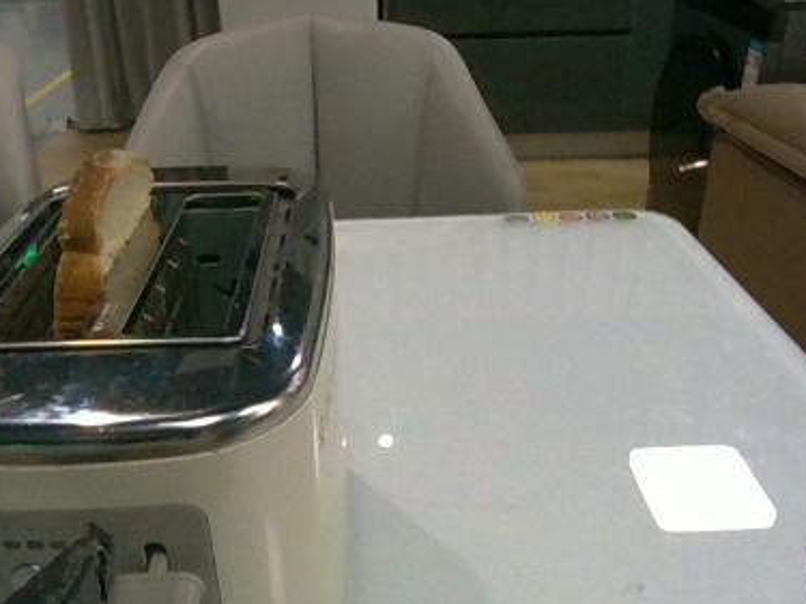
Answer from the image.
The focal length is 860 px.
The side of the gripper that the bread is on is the left.
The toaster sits 163 millimeters from the gripper's fingertips.
